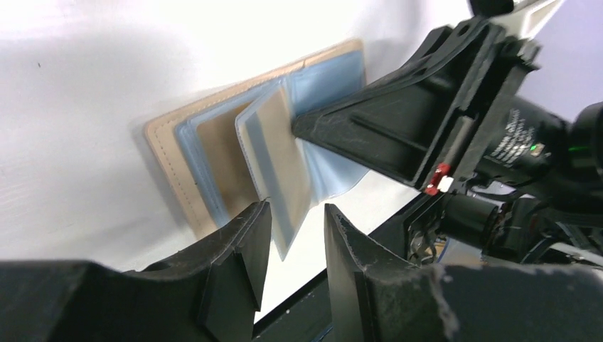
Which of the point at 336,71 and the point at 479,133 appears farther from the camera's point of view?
the point at 336,71

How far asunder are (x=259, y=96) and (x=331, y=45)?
0.068 meters

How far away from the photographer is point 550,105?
53.0cm

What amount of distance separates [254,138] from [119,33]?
0.076 meters

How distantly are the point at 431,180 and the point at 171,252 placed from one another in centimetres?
15.5

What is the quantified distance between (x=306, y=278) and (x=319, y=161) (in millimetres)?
104

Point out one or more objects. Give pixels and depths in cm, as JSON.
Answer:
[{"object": "tan credit card", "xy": [274, 146], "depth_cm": 18.3}]

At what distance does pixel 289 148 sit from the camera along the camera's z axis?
19.5 cm

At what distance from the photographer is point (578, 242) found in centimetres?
23.1

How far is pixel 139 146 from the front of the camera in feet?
0.465

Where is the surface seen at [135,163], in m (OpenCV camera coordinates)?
(-0.079, -0.005, 0.143)

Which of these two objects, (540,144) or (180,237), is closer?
(180,237)

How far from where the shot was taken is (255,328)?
23.3 centimetres

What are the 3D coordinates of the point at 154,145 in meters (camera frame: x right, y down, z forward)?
(-0.072, -0.014, 0.147)

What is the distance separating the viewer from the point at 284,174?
0.194 m

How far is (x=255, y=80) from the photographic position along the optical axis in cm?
17.5

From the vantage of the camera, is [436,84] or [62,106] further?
[436,84]

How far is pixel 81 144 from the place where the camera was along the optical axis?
0.415 feet
